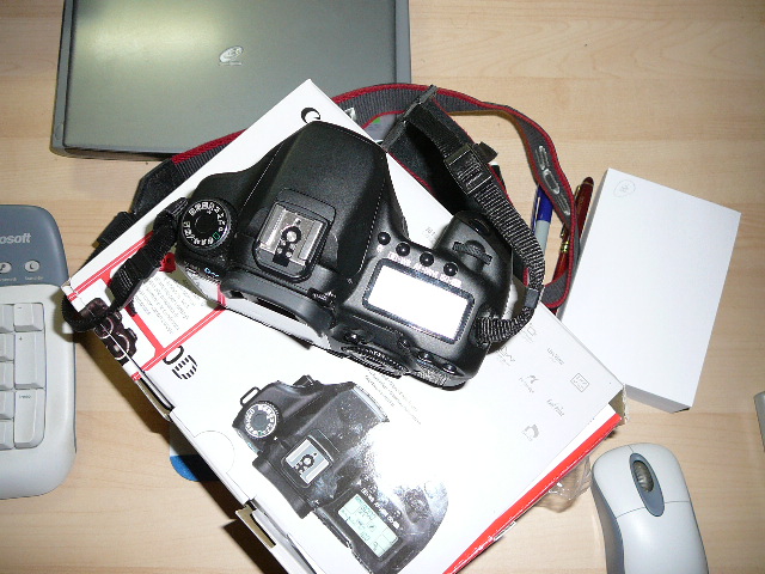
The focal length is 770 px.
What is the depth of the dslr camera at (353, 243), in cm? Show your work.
Edges: (200, 182), (505, 309)
Actual size parallel to the image plane ≈ 15.3 cm
Size in the image = sqrt((505 - 200)^2 + (309 - 182)^2) = 330 px
Depth = focal length * actual size / size in the image = 770 * 15.3 / 330 = 35.7 cm
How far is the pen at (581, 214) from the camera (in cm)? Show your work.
Edges: (589, 176), (557, 277)
Actual size parallel to the image plane ≈ 7.6 cm
Size in the image = sqrt((589 - 557)^2 + (277 - 176)^2) = 106 px
Depth = focal length * actual size / size in the image = 770 * 7.6 / 106 = 55.2 cm
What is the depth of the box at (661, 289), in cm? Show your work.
Edges: (684, 192), (627, 395)
Actual size parallel to the image plane ≈ 14.7 cm
Size in the image = sqrt((684 - 627)^2 + (395 - 192)^2) = 211 px
Depth = focal length * actual size / size in the image = 770 * 14.7 / 211 = 53.6 cm
